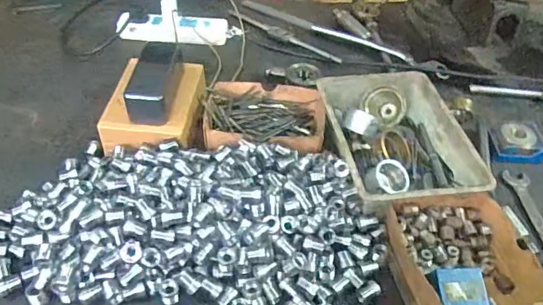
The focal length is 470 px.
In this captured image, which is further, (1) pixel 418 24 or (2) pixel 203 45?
(1) pixel 418 24

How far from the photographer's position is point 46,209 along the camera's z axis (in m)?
0.550

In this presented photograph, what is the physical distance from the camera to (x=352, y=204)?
58.9cm

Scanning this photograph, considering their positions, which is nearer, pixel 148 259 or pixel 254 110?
pixel 148 259

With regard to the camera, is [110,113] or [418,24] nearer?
[110,113]

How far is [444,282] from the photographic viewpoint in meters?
0.512

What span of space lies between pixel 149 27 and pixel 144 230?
0.506 meters

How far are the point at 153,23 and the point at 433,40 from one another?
1.863ft

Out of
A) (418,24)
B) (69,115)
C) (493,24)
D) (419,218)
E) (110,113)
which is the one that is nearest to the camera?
(419,218)

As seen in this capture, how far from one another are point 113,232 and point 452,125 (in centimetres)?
46.5

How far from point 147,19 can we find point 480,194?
0.668 meters

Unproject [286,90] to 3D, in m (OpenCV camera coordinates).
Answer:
(0.024, -0.097, 0.741)

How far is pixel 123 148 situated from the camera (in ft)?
2.099

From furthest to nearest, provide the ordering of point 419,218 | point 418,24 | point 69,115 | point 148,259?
1. point 418,24
2. point 69,115
3. point 419,218
4. point 148,259

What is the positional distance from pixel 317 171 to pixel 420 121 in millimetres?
214

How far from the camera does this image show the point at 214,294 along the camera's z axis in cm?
50.6

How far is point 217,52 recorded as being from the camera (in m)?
0.888

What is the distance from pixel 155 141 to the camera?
63.8cm

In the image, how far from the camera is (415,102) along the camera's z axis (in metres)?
0.750

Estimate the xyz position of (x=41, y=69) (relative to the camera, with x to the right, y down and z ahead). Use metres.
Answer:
(-0.391, -0.141, 0.804)

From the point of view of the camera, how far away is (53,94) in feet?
2.510

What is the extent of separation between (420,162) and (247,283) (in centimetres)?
30.7

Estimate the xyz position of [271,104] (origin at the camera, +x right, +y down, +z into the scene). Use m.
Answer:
(-0.001, -0.074, 0.729)
